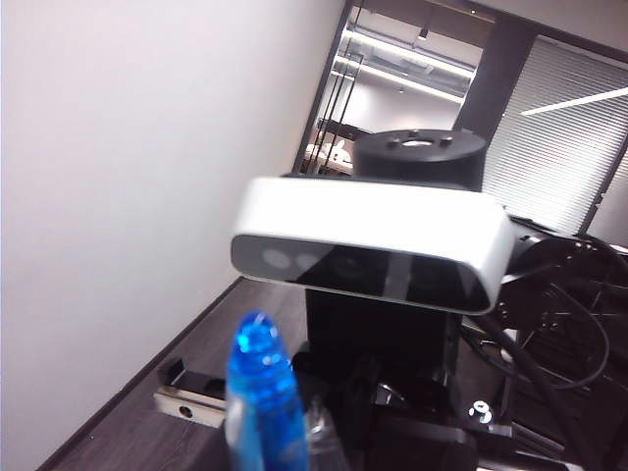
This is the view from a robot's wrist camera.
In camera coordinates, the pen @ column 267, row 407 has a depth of 2.9 inches.
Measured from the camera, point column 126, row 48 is 33.4 inches away.
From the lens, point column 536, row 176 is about 96.1 inches away.
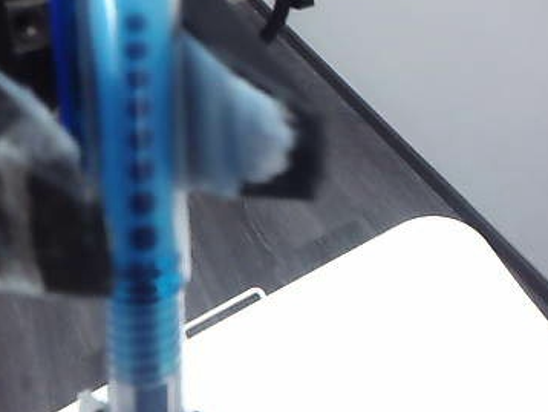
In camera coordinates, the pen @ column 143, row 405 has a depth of 3.5 inches.
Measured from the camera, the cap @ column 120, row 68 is 2.8 inches away.
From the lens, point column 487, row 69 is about 43.9 inches away.
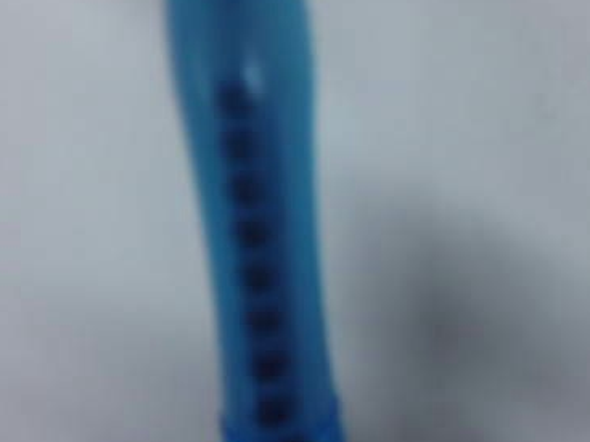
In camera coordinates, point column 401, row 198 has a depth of 3.4 inches.
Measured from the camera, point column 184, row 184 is 3.6 inches away.
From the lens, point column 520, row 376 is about 3.7 inches away.
